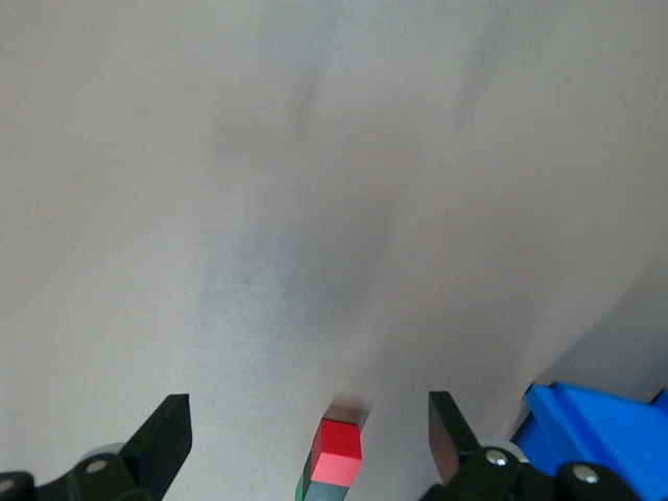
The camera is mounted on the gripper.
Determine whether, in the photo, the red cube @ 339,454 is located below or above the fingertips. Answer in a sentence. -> In the photo, the red cube @ 339,454 is below the fingertips.
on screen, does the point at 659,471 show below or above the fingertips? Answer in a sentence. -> In the image, the point at 659,471 is below the fingertips.
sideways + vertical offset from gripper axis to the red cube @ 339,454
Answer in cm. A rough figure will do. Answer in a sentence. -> Move the gripper 2 cm right and 12 cm down.
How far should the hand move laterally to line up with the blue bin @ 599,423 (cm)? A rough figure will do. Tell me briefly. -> Just about 21 cm right.
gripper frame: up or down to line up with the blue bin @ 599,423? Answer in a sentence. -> Go down.
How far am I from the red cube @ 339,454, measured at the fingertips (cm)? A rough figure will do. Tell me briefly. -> My estimate: 20 cm.
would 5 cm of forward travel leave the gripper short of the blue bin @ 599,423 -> Yes.
